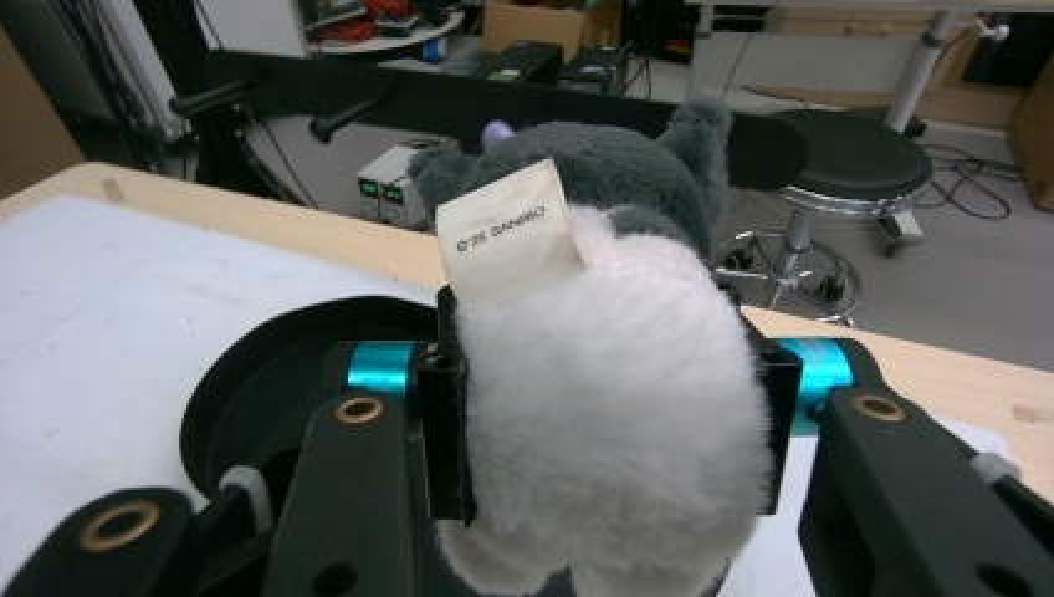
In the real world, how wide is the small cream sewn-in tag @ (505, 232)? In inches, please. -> 0.8in.
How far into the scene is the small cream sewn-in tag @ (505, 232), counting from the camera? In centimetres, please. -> 8.3cm.
